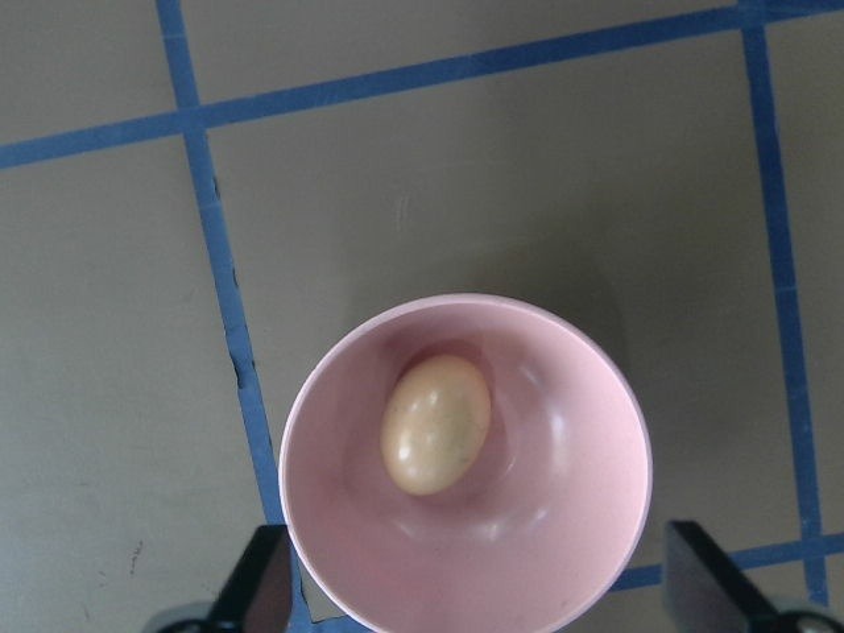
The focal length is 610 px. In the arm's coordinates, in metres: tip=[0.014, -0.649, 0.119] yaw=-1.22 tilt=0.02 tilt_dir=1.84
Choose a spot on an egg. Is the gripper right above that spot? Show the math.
Egg: pixel (435, 427)
Where the gripper would land: (461, 440)
Error right in the image ≈ -0.011 m
Error up in the image ≈ 0.006 m
Image right, in the arm's axes = (cos(yaw), sin(yaw)) = (cos(-1.22), sin(-1.22)) = (0.344, -0.939)
Image up, in the arm's axes = (-sin(yaw), cos(yaw)) = (0.939, 0.344)
Move = error right × image right + error up × image up = -0.011 × (0.344, -0.939) + 0.006 × (0.939, 0.344) = (0.002, 0.012) m
Target = tip + move = (0.014, -0.649) + (0.002, 0.012) = (0.016, -0.637) m
Distance to move = √(0.002² + 0.012²) = 0.012 m
Lined up (within 0.02 m)? 0.012 < 0.02, so yes
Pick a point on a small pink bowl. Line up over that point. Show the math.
Small pink bowl: pixel (514, 550)
Where the gripper would land: (461, 440)
Error right in the image ≈ 0.022 m
Error up in the image ≈ -0.050 m
Image right, in the arm's axes = (cos(yaw), sin(yaw)) = (cos(-1.22), sin(-1.22)) = (0.344, -0.939)
Image up, in the arm's axes = (-sin(yaw), cos(yaw)) = (0.939, 0.344)
Move = error right × image right + error up × image up = 0.022 × (0.344, -0.939) + (-0.050) × (0.939, 0.344) = (-0.039, -0.038) m
Target = tip + move = (0.014, -0.649) + (-0.039, -0.038) = (-0.025, -0.687) m
Distance to move = √((-0.039)² + (-0.038)²) = 0.054 m
Lined up to begin with (within 0.02 m)? 0.054 ≥ 0.02, so no
